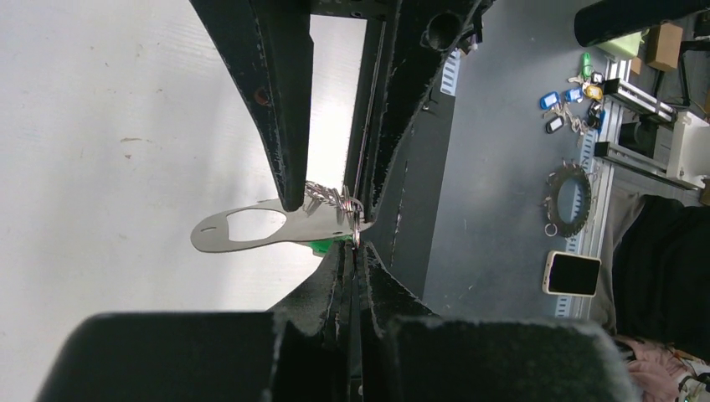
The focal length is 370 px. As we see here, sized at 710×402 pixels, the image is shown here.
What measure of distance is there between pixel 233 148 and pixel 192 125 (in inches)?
1.80

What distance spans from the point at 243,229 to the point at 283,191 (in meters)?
0.291

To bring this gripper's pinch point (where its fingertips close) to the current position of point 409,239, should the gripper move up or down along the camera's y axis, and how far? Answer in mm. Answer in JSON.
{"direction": "down", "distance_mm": 32}

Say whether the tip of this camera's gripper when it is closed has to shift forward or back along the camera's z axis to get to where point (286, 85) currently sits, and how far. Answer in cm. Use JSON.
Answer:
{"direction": "back", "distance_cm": 3.7}

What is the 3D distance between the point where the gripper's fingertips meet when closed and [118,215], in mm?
307

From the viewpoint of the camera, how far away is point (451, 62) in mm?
531

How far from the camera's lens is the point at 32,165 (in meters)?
0.316

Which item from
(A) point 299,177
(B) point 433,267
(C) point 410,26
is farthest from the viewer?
(B) point 433,267

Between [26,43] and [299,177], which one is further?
[26,43]

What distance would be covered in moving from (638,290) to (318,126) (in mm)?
907

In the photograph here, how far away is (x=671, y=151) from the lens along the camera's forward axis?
821mm

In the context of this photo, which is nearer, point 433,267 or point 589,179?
point 433,267

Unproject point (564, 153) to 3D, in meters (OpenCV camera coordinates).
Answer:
(0.381, -0.094, 0.671)

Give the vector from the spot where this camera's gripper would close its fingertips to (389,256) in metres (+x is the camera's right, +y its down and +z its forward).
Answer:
(0.043, 0.054, 0.352)

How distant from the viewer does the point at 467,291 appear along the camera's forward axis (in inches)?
22.70

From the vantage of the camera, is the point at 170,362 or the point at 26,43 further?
the point at 26,43

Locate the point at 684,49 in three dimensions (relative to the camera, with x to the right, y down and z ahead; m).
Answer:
(2.234, -1.060, 2.474)

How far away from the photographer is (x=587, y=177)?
2.309ft

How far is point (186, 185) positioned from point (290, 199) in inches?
11.24

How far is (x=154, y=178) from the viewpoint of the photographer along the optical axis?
36.2 cm

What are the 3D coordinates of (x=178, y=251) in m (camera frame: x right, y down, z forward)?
(-0.189, 0.050, 0.377)

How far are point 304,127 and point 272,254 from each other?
1.018ft

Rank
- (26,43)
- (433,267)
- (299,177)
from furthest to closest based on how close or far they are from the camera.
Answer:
1. (433,267)
2. (26,43)
3. (299,177)

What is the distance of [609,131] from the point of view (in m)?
0.733

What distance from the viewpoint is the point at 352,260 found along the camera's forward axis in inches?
4.64

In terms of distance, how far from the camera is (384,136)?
0.113 metres

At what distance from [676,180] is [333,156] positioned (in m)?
0.852
